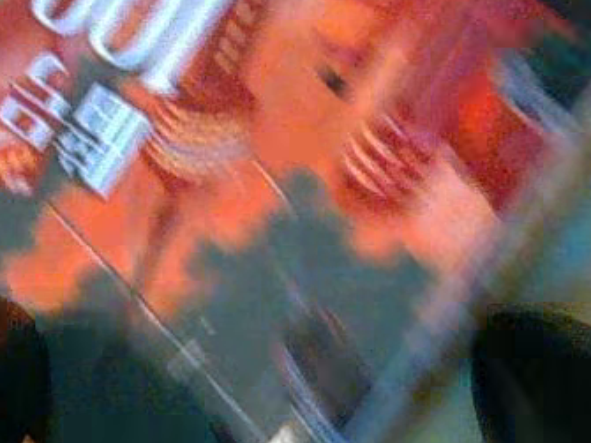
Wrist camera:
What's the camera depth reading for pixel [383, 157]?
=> around 0.089 m
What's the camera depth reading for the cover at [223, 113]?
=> around 0.099 m
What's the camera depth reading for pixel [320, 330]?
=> around 0.086 m
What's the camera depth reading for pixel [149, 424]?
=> around 0.090 m
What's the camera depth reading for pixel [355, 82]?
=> around 0.093 m
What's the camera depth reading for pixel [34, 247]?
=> around 0.102 m
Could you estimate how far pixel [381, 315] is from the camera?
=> around 0.085 m
